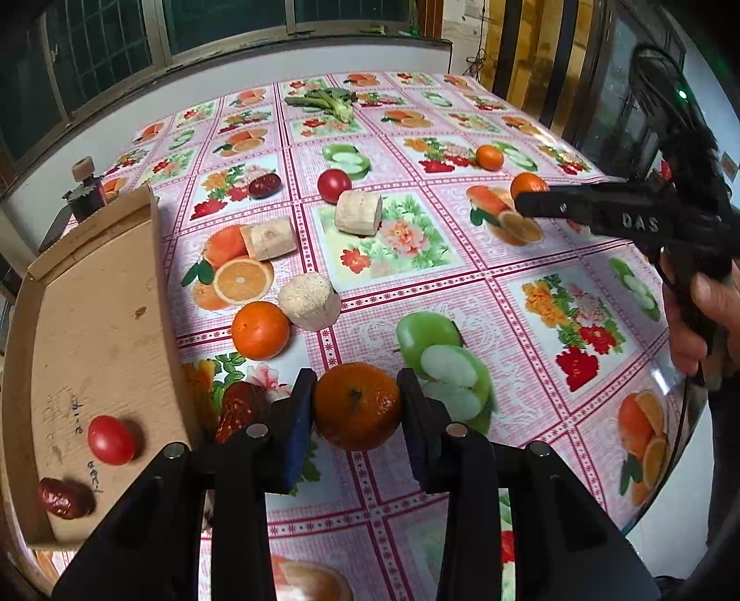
Out of the spot at pixel column 209, row 253 and the spot at pixel column 557, row 294, the one further from the camera is the spot at pixel column 209, row 253.
Of the spot at pixel column 553, row 336 and the spot at pixel column 125, row 196, nearest the camera position is the spot at pixel column 553, row 336.
Along the camera's viewing axis, the spot at pixel column 472, row 108 is 43.4 cm out.
